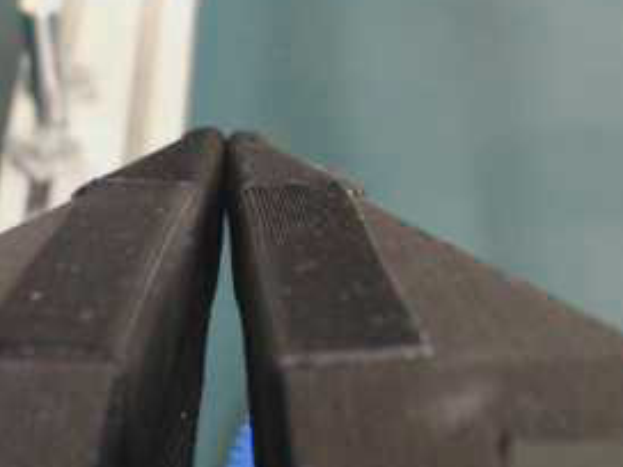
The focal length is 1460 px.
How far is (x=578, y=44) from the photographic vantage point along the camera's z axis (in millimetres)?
573

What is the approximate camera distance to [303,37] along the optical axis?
1.853ft

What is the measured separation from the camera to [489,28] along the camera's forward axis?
1.893 feet

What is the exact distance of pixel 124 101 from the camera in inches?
19.79

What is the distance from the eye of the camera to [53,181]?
0.46 meters

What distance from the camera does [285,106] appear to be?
21.01 inches

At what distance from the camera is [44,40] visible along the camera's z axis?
0.45 metres

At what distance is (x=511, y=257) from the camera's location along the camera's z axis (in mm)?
478
